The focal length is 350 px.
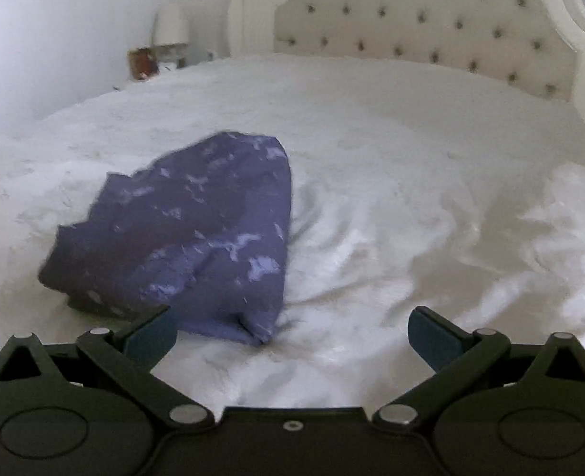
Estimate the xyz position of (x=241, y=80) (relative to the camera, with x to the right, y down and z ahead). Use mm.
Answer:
(-187, -567, 1184)

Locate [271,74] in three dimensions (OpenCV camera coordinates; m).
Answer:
(-0.080, -0.613, 1.226)

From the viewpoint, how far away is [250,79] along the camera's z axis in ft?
3.922

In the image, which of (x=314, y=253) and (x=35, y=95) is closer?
(x=314, y=253)

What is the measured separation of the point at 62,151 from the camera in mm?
632

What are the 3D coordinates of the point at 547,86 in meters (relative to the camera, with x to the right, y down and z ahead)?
(0.917, -0.544, 0.941)

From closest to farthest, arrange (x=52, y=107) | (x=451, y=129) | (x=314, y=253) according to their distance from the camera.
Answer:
(x=314, y=253) → (x=451, y=129) → (x=52, y=107)

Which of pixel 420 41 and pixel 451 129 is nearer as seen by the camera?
pixel 451 129

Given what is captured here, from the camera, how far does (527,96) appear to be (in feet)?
3.250

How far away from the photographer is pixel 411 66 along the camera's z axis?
1217 mm

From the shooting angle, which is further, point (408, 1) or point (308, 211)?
point (408, 1)

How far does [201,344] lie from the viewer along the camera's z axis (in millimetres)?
246

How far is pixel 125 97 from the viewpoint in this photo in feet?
3.480

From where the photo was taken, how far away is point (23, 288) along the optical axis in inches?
10.97

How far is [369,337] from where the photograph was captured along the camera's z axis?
255 millimetres

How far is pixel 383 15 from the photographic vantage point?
3.920 feet

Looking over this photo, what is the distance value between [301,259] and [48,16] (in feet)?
5.582

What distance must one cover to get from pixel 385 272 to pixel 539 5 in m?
1.263

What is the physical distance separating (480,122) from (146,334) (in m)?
0.934

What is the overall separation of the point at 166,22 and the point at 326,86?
3.912 ft

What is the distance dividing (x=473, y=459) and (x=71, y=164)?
2.325ft

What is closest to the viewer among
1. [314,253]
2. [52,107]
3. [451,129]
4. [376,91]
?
[314,253]

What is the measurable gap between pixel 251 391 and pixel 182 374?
5.0 centimetres
